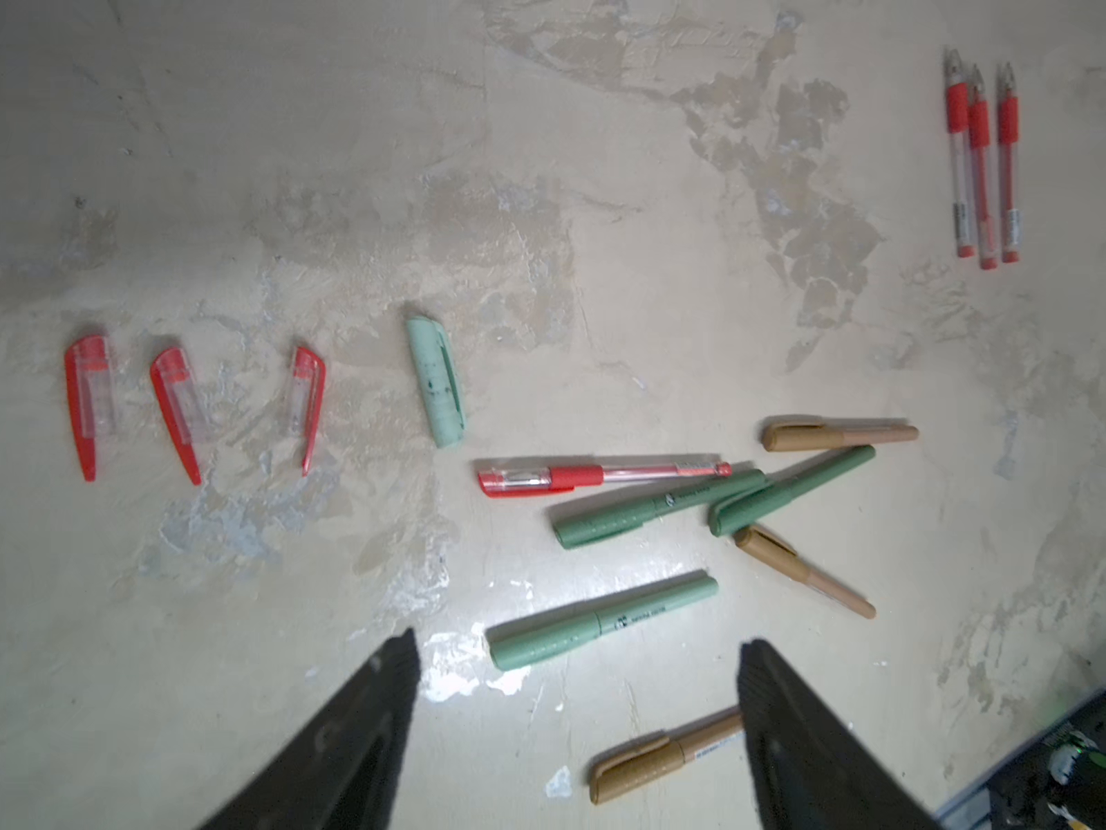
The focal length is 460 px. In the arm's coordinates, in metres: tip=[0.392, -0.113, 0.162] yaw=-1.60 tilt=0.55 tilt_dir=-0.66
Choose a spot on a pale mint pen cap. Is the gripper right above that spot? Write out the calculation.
Pale mint pen cap: pixel (430, 347)
Where the gripper would land: (471, 502)
Gap right in the picture ≈ -0.019 m
Gap up in the picture ≈ 0.070 m
Picture right, in the arm's axes = (cos(yaw), sin(yaw)) = (cos(-1.60), sin(-1.60)) = (-0.029, -1.000)
Picture up, in the arm's axes = (-sin(yaw), cos(yaw)) = (1.000, -0.029)
Move = gap right * picture right + gap up * picture up = -0.019 * (-0.029, -1.000) + 0.070 * (1.000, -0.029) = (0.071, 0.017) m
Target = tip + move = (0.392, -0.113) + (0.071, 0.017) = (0.463, -0.096) m
Distance to move = sqrt(0.071^2 + 0.017^2) = 0.073 m
Lined up (within 0.02 m)? 0.073 >= 0.02, so no
